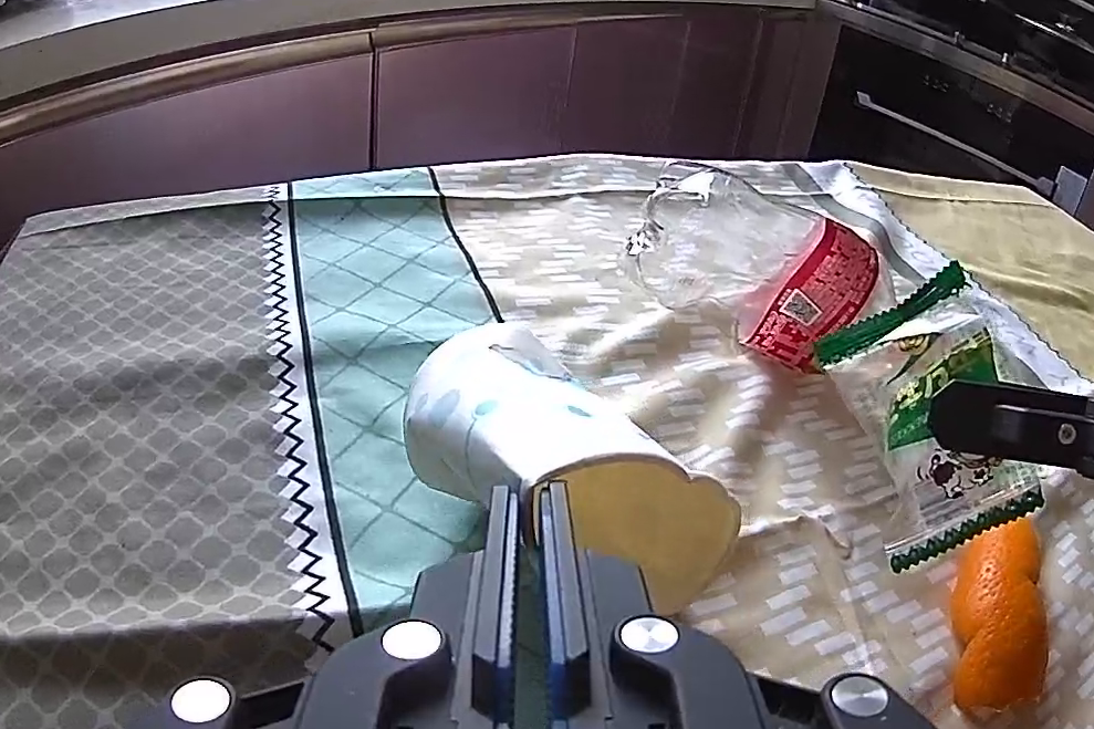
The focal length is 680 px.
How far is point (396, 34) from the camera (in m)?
0.654
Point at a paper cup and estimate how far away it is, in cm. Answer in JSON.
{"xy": [493, 412], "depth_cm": 15.6}
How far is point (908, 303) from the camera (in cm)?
18.4
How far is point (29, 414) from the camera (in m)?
0.207
